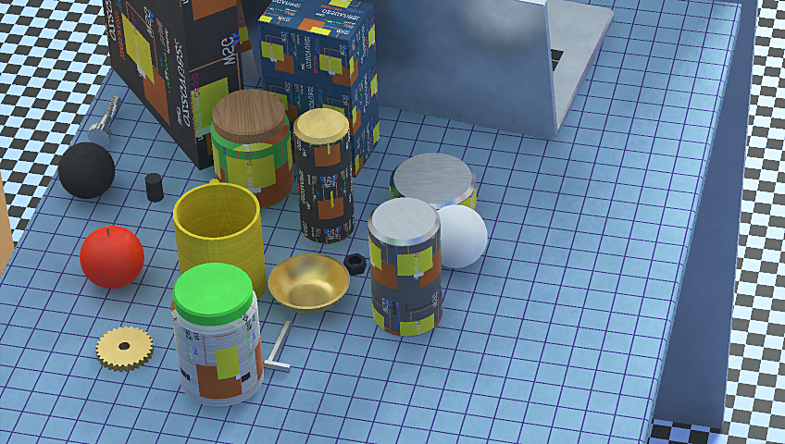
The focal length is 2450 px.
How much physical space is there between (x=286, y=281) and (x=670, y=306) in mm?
365

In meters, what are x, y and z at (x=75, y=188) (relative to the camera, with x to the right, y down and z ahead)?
(-0.313, -0.033, 2.416)

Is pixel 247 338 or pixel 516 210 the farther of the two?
pixel 516 210

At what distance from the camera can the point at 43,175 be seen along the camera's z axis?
3645mm

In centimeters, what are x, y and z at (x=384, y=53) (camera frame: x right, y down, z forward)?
(-0.8, -17.0, 246.7)

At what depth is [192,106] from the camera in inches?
95.28

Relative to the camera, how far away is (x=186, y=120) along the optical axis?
8.043 feet

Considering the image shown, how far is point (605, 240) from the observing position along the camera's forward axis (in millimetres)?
2376

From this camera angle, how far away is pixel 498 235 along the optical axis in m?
2.387

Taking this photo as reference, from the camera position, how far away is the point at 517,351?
89.16 inches

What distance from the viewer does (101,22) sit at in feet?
12.879

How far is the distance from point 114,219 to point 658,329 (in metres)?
0.552

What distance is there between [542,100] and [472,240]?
0.202 metres

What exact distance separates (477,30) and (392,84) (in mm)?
150

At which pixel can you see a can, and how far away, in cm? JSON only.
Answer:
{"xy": [435, 180], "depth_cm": 239.7}

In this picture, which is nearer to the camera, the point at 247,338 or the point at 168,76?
the point at 247,338

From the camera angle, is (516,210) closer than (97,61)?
Yes

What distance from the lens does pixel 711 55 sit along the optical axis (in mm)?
2590
